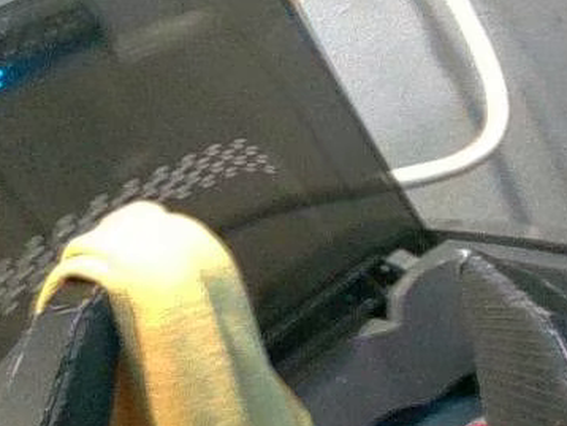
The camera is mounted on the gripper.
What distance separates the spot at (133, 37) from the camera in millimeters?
About 429 millimeters.
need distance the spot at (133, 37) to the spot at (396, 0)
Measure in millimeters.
About 407 millimeters.
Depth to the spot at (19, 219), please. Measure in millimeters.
About 401 millimeters.
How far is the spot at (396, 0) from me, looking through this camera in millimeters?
About 741 millimeters.
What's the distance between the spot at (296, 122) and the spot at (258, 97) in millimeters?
About 36 millimeters.
